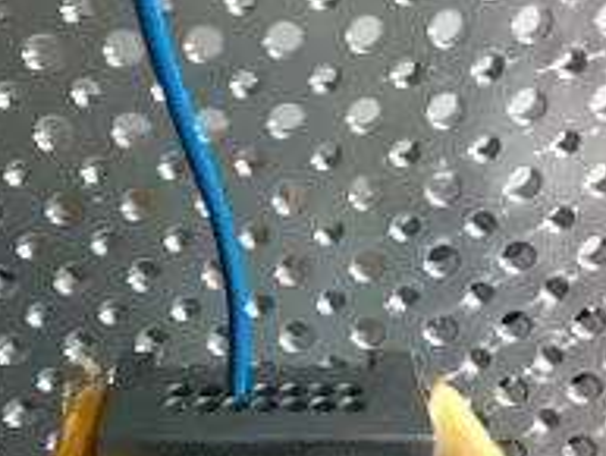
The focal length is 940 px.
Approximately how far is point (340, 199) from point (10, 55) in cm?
9.1

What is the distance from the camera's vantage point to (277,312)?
0.260 meters

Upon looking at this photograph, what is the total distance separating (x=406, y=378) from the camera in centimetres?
12.5

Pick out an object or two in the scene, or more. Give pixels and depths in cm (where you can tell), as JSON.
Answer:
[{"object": "dark grey connector", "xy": [265, 419], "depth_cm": 11.7}, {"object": "blue cable", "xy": [186, 124]}]

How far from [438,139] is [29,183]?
0.107 metres

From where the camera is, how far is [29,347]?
260 mm

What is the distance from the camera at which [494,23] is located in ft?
0.784

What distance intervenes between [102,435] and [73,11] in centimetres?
15.0

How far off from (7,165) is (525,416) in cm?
16.0

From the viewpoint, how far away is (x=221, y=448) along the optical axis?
11.4 centimetres

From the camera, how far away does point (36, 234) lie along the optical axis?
25.1cm

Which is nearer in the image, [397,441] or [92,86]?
[397,441]

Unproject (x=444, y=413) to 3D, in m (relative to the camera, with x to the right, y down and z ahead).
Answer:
(0.019, 0.025, 0.127)

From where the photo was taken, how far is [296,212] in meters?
0.251

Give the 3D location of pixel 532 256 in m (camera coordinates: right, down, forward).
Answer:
(0.062, 0.008, 0.259)

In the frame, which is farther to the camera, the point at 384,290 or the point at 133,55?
the point at 384,290

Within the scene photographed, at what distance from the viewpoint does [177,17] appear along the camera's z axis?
0.770 feet

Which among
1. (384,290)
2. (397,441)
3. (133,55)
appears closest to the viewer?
(397,441)
